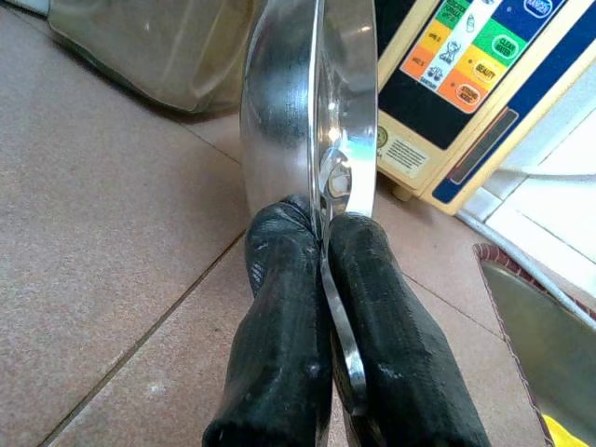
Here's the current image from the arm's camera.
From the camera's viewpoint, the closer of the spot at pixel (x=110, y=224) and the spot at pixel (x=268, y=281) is the spot at pixel (x=268, y=281).
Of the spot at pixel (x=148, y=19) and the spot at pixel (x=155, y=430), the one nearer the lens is the spot at pixel (x=155, y=430).
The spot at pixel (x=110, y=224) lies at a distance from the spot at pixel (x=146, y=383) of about 6.8 cm.
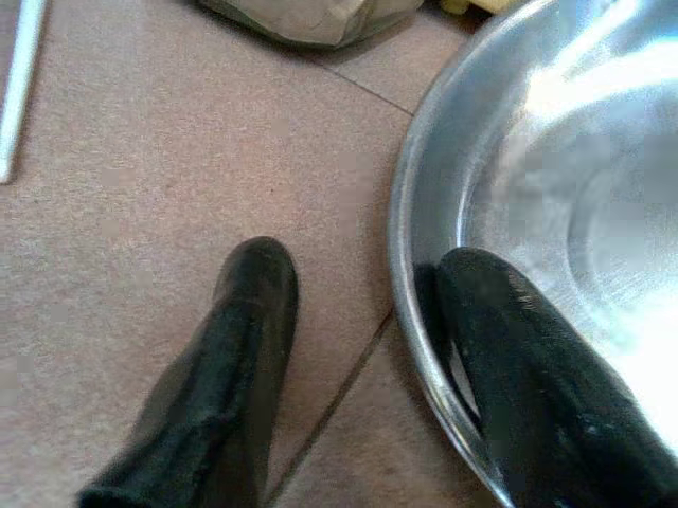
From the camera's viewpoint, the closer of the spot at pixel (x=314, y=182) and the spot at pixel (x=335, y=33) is the spot at pixel (x=314, y=182).
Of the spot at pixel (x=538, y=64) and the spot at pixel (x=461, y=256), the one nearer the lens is the spot at pixel (x=461, y=256).
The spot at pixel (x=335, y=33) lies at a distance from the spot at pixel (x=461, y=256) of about 11.2 cm.
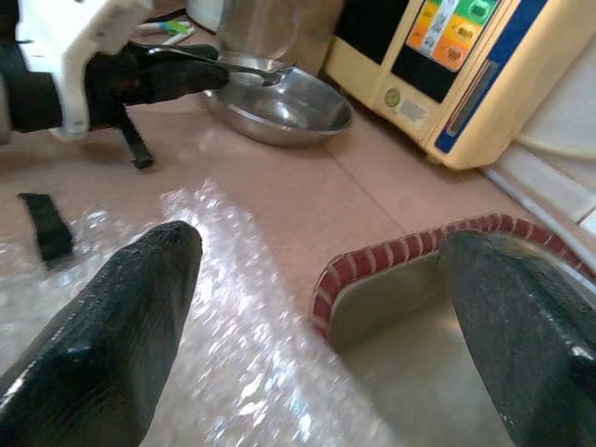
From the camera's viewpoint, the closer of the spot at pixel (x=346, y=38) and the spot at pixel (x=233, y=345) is the spot at pixel (x=233, y=345).
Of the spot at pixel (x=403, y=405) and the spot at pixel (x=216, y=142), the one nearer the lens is the spot at pixel (x=216, y=142).
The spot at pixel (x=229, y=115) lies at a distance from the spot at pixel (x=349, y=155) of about 12.4 cm.
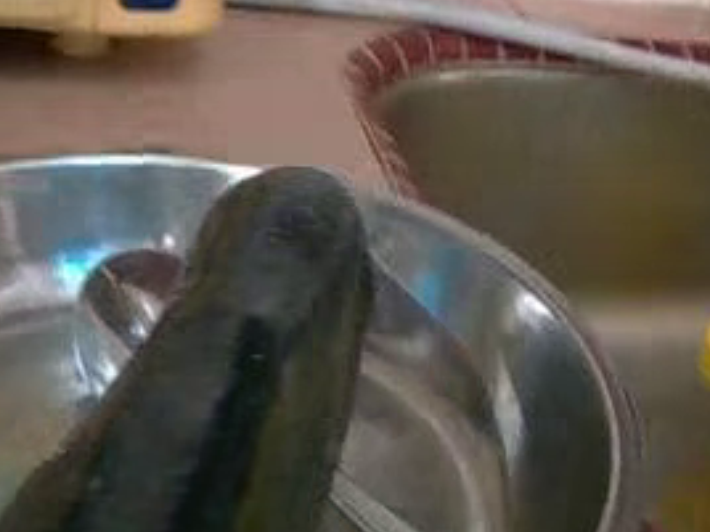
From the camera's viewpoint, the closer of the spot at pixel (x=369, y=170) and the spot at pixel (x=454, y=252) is the spot at pixel (x=454, y=252).
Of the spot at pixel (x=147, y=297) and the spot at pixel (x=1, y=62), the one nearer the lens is the spot at pixel (x=147, y=297).
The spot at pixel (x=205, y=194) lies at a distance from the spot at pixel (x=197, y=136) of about 9.0 cm.
